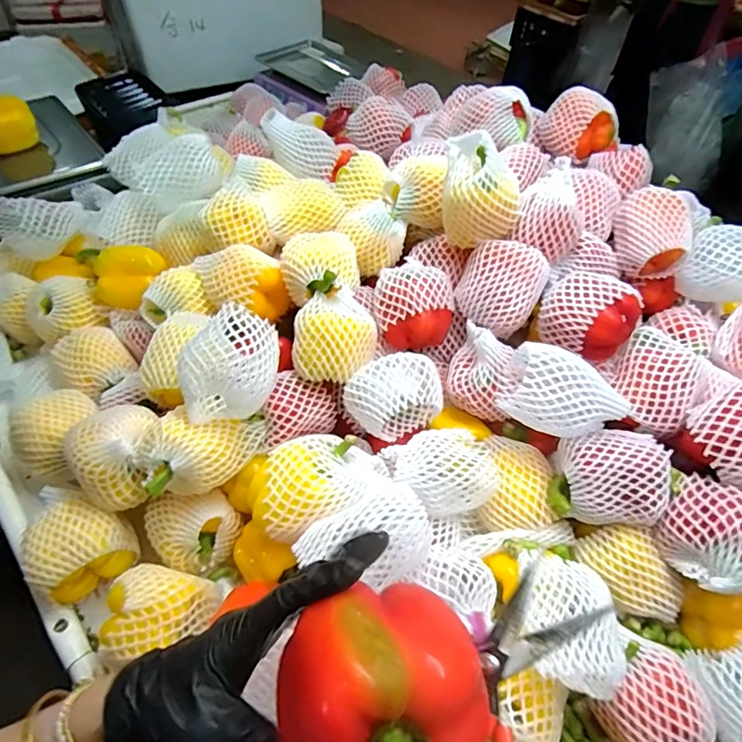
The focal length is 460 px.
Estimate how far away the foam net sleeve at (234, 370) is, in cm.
47.8
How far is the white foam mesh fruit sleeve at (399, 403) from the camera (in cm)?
53.6
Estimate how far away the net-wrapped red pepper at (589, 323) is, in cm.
53.7
